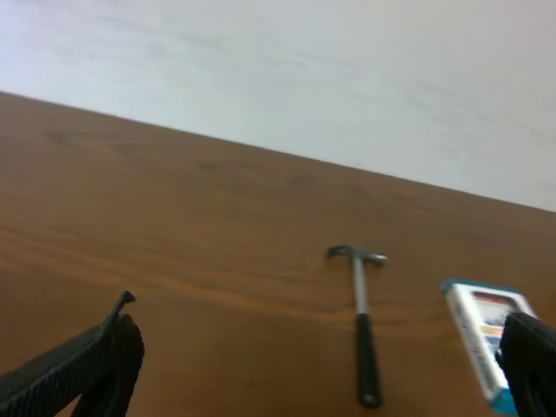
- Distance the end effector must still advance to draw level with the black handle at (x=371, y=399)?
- 11.4 cm
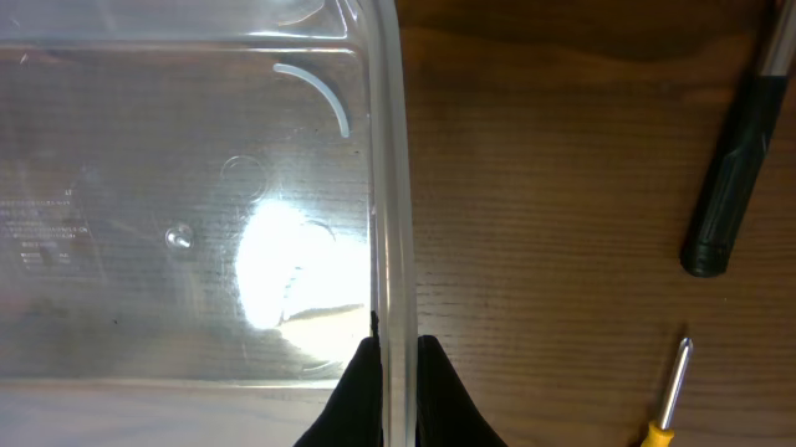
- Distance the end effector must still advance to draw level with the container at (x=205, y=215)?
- 9.0 cm
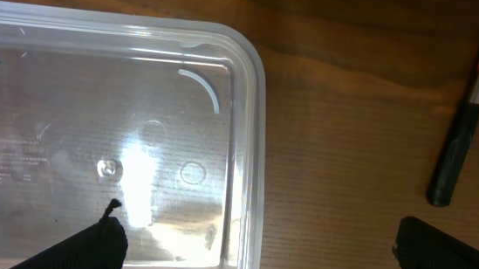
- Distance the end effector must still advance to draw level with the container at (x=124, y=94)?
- 11.5 cm
